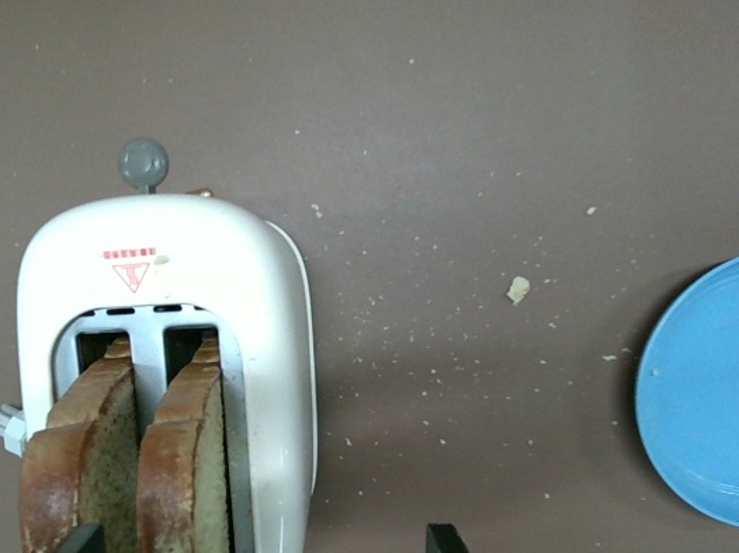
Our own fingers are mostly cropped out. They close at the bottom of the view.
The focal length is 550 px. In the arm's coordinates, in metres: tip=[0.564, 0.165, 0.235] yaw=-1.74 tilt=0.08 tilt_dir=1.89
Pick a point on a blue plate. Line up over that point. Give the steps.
Blue plate: pixel (691, 379)
Going straight down, the gripper lands at: (292, 438)
Gap right in the picture ≈ 0.275 m
Gap up in the picture ≈ -0.006 m (measured parallel to the ground, though from here the point appears above the landing spot)
Picture right, in the arm's axes = (cos(yaw), sin(yaw)) = (cos(-1.74), sin(-1.74)) = (-0.168, -0.986)
Picture up, in the arm's axes = (-sin(yaw), cos(yaw)) = (0.986, -0.168)
Move = gap right · picture right + gap up · picture up = 0.275 · (-0.168, -0.986) + (-0.006) · (0.986, -0.168) = (-0.052, -0.270) m
New position = tip + move = (0.564, 0.165) + (-0.052, -0.270) = (0.512, -0.105) m
Length of the move = √((-0.052)² + (-0.270)²) = 0.275 m
Lined up already (within 0.02 m)? 0.275 ≥ 0.02, so no
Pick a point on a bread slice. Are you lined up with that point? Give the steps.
Bread slice: pixel (79, 463)
Going straight down, the gripper lands at: (292, 438)
Gap right in the picture ≈ -0.066 m
Gap up in the picture ≈ 0.015 m (measured parallel to the ground, though from here the point appears below the landing spot)
Picture right, in the arm's axes = (cos(yaw), sin(yaw)) = (cos(-1.74), sin(-1.74)) = (-0.168, -0.986)
Picture up, in the arm's axes = (-sin(yaw), cos(yaw)) = (0.986, -0.168)
Move = gap right · picture right + gap up · picture up = -0.066 · (-0.168, -0.986) + 0.015 · (0.986, -0.168) = (0.026, 0.063) m
New position = tip + move = (0.564, 0.165) + (0.026, 0.063) = (0.590, 0.228) m
Length of the move = √(0.026² + 0.063²) = 0.068 m
Lined up (within 0.02 m)? 0.068 ≥ 0.02, so no
